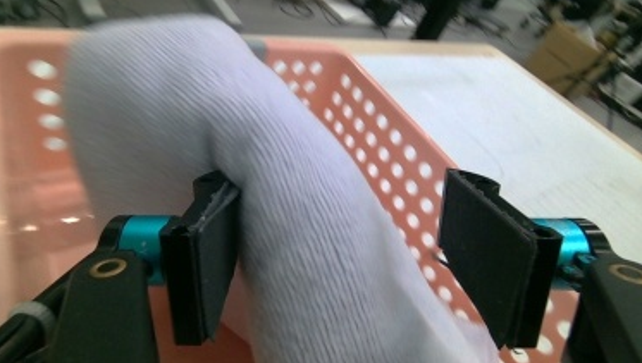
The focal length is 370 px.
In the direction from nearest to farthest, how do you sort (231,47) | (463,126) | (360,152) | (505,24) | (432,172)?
1. (231,47)
2. (432,172)
3. (360,152)
4. (463,126)
5. (505,24)

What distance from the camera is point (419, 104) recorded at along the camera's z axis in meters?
0.450

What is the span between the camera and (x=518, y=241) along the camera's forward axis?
73mm

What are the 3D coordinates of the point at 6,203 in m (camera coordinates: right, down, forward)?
(-0.100, 0.007, 0.114)

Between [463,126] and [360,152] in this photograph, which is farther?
[463,126]

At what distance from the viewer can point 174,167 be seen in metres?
0.092

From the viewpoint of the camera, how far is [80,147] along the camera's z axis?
95mm

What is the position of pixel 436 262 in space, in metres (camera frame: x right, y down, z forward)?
(0.070, 0.049, 0.232)

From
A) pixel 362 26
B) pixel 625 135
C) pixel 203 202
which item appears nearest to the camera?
pixel 203 202

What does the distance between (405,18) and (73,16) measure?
2082 mm

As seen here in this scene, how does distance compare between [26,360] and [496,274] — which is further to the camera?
[496,274]

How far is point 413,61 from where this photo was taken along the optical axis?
0.538 metres

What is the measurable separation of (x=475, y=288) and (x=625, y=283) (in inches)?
1.17

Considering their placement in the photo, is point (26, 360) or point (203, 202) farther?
point (203, 202)

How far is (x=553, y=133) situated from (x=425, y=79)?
7.84 inches

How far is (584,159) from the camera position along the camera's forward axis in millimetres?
512

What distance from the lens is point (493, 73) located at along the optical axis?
2.045ft

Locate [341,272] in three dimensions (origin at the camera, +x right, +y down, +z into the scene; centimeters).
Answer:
(0.4, 1.9, 8.0)

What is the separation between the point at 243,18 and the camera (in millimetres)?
1858

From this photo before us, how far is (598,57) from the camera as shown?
8.185ft

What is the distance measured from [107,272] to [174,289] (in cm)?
1.2

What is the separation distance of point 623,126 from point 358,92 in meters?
3.275

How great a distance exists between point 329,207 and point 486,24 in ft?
12.788
